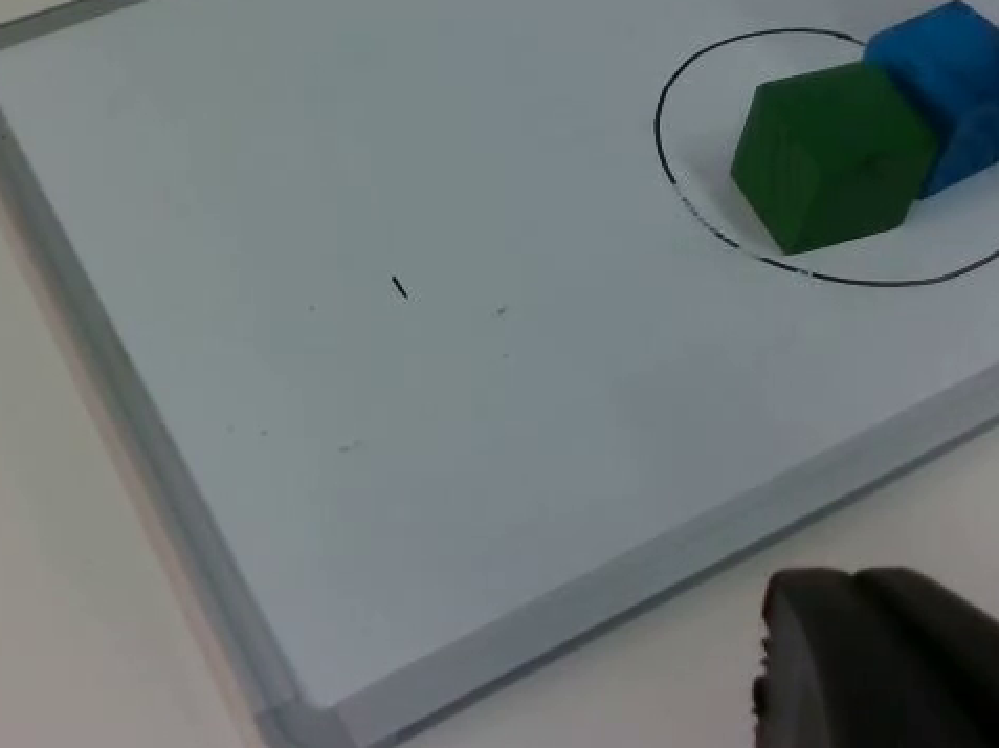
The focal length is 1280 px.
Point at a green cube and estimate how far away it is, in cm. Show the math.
Location: (832, 162)
Edge pixels: (816, 74), (852, 238)
Size in pixels = √((852 - 816)² + (238 - 74)²) = 168 px
Physical size ≈ 6.6 cm
Depth = focal length × physical size / size in pixels = 1280 × 6.6 / 168 = 50.3 cm
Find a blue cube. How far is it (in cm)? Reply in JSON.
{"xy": [945, 57], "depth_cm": 50.7}
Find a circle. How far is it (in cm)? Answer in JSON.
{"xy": [949, 239], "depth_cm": 51.4}
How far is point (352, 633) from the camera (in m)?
0.413
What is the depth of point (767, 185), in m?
0.511
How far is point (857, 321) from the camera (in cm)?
49.0
